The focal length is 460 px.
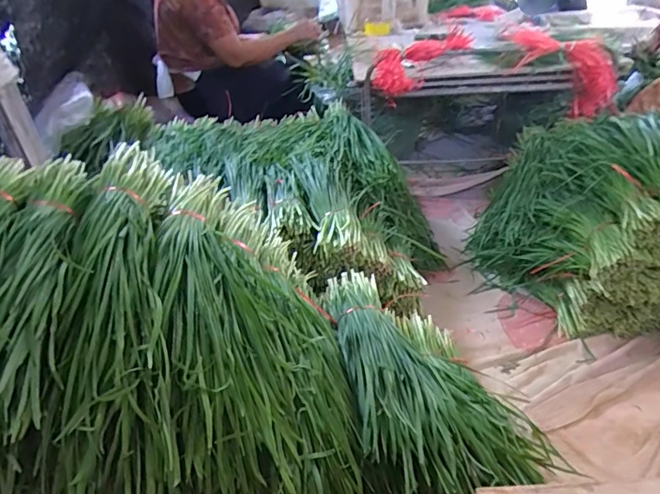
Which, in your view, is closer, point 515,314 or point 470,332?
point 470,332

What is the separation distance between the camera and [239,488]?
52.9 centimetres

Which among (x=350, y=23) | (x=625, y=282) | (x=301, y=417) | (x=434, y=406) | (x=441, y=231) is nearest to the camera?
(x=301, y=417)

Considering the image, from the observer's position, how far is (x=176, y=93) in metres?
1.724

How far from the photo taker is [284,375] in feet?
2.002

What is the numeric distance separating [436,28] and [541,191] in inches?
54.58

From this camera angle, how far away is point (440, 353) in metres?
0.910

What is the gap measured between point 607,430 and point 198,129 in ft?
4.315

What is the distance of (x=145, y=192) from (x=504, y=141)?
1.574m

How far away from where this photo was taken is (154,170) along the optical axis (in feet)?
2.520

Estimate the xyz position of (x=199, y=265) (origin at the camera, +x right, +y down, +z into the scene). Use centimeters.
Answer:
(-18.6, 2.7, 65.0)

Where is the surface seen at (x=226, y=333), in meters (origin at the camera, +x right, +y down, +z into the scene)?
(-0.135, 0.112, 0.595)

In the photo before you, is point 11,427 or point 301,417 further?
point 301,417

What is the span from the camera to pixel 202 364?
21.54 inches

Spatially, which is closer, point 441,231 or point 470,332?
point 470,332

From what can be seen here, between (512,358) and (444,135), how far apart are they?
1.428 metres

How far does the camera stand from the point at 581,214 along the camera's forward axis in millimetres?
1033

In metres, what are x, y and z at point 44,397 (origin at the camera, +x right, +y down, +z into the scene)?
(-0.311, 0.164, 0.498)

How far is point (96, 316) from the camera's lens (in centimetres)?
55.2

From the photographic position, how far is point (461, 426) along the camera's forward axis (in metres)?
0.692

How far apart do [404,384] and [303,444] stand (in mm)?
209

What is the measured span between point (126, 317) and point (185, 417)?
13.8cm

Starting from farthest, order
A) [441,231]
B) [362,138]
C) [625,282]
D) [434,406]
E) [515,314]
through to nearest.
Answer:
[441,231] > [362,138] > [515,314] > [625,282] > [434,406]
